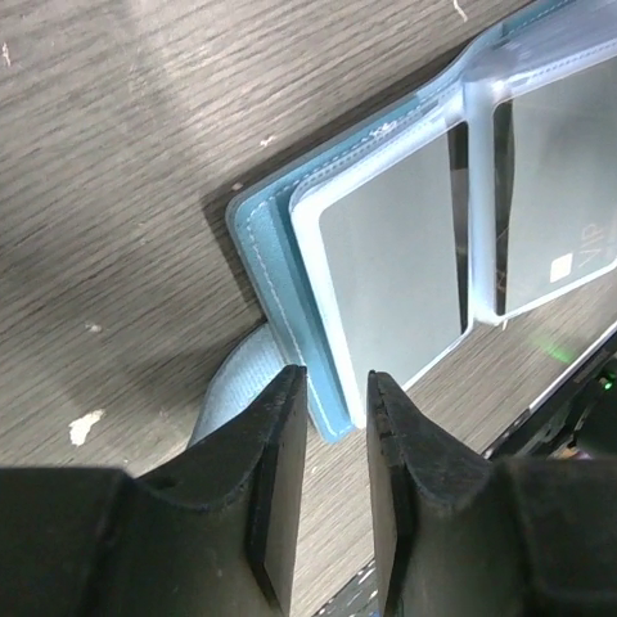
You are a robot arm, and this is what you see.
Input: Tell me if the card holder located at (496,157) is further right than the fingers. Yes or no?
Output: Yes.
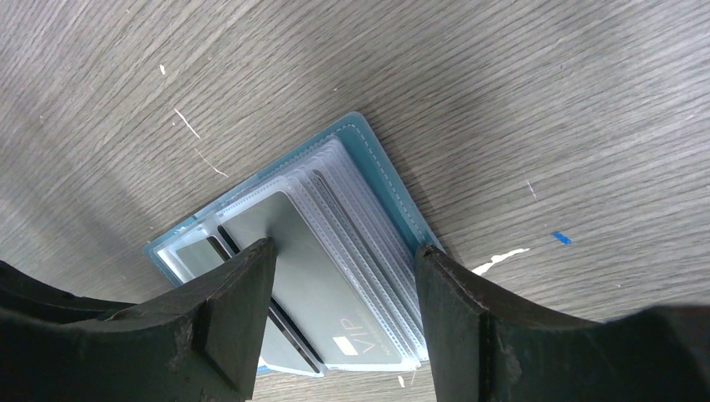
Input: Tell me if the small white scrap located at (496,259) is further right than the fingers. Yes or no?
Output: Yes.
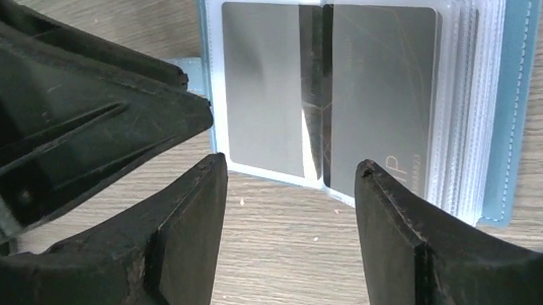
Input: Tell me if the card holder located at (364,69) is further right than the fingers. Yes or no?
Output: Yes.
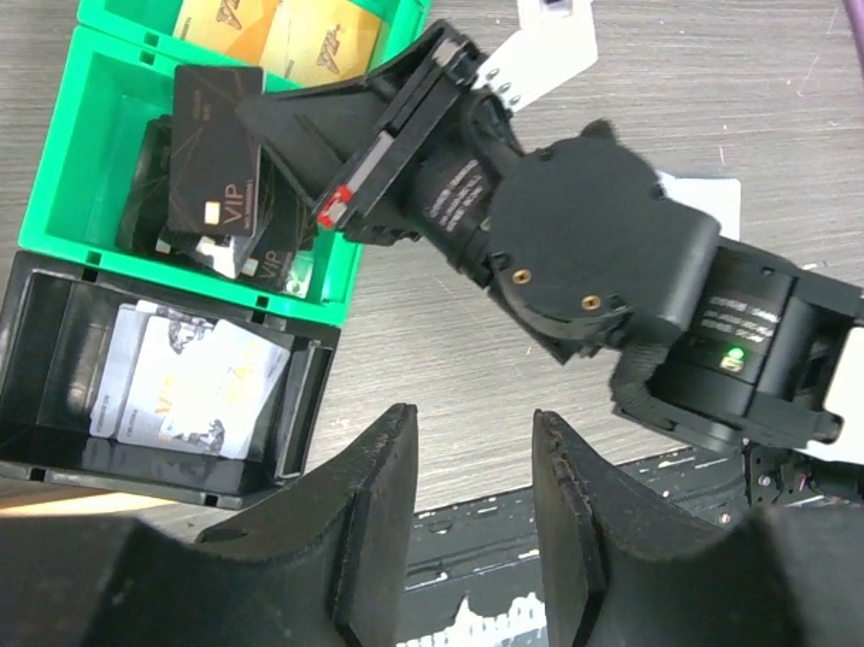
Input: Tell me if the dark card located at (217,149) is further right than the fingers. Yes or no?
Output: No.
